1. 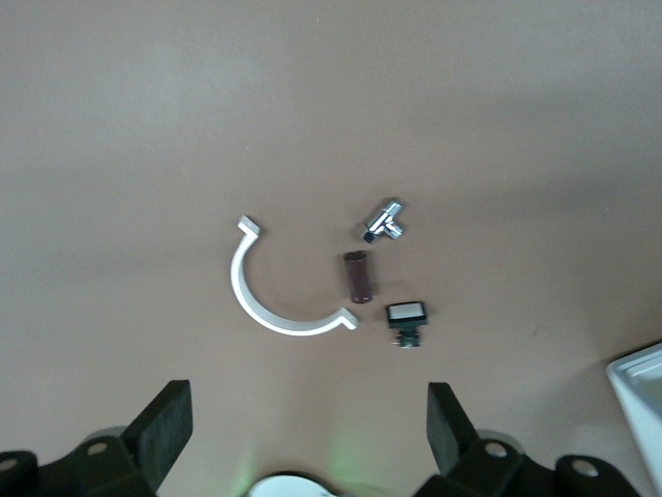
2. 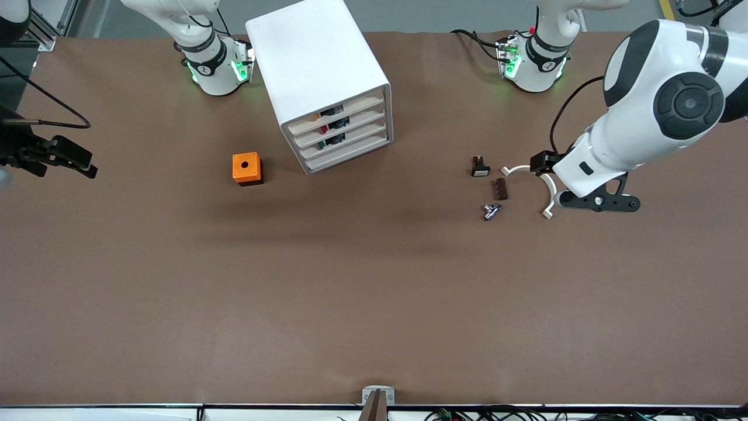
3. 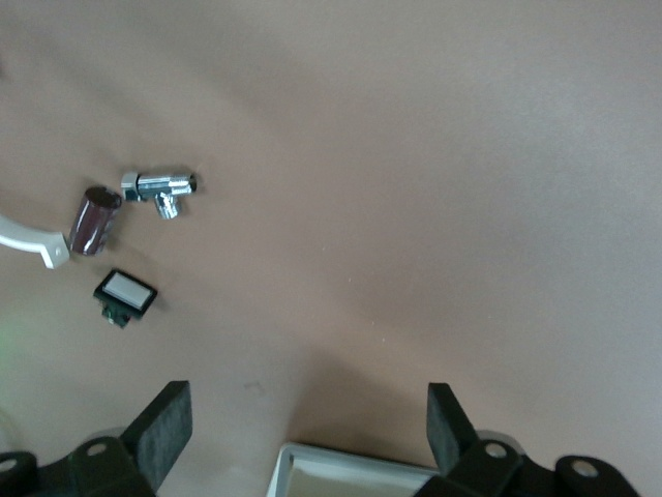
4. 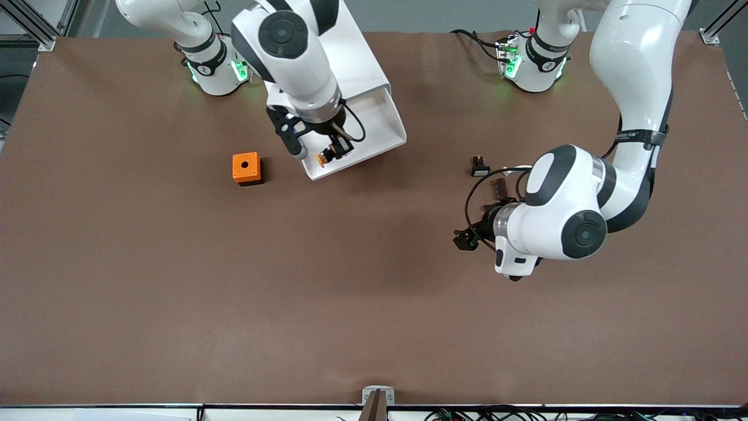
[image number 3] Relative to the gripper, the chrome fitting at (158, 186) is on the left.
